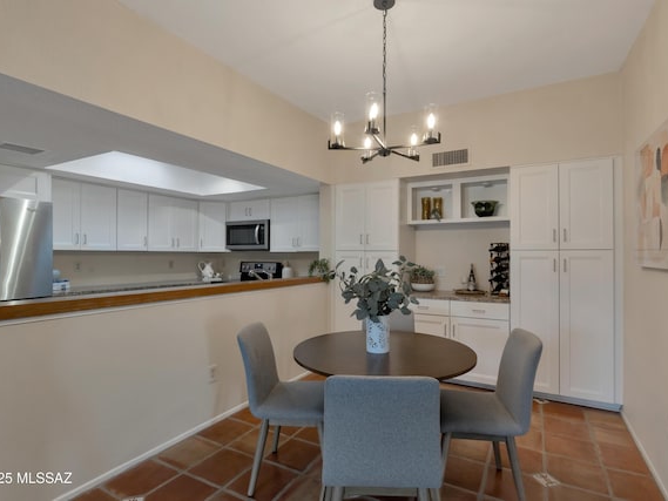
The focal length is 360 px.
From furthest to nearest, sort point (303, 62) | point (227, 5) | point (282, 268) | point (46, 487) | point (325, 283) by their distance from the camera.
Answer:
point (282, 268), point (325, 283), point (303, 62), point (227, 5), point (46, 487)

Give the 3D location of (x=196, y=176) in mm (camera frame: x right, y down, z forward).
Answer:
(-1831, -990, 4823)

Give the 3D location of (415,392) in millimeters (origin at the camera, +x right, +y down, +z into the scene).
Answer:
(279, 488, 1215)

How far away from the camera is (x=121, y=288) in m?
4.62

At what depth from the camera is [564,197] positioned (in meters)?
2.93

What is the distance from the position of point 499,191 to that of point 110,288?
472 centimetres

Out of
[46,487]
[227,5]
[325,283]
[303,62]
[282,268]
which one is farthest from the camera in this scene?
[282,268]

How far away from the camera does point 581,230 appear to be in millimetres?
2862

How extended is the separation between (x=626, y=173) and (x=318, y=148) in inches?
107

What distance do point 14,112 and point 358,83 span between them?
2.32 meters

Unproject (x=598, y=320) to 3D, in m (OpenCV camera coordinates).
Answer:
(2.13, 0.57, 2.80)

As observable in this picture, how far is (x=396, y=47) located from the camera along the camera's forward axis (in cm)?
247

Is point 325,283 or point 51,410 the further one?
point 325,283

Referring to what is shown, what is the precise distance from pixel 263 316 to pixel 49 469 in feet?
5.41

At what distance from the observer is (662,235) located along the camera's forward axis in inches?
70.4

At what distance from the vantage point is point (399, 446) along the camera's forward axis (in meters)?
1.26

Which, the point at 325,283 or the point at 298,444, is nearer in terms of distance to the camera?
the point at 298,444

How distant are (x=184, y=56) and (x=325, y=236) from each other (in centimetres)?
223

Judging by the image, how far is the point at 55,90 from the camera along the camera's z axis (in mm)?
1804

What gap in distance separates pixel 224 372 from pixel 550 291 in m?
2.76

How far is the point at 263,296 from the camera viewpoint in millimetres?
3148

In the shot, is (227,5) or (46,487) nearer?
(46,487)

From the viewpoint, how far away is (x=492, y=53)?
8.30ft
